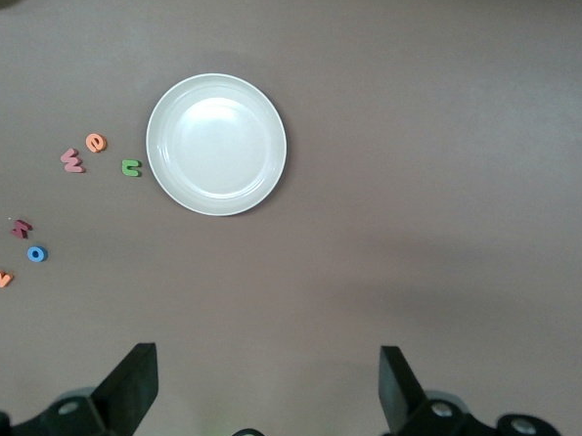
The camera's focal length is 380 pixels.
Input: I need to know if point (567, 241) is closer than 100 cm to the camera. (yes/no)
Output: Yes.
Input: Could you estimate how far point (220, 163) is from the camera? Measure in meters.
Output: 0.561 m.
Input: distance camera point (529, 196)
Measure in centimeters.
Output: 56.7 cm.
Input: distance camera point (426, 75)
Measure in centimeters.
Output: 53.4 cm.
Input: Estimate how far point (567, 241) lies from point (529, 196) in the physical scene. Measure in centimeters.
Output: 10.1 cm.
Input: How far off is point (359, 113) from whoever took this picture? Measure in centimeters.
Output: 54.7 cm.
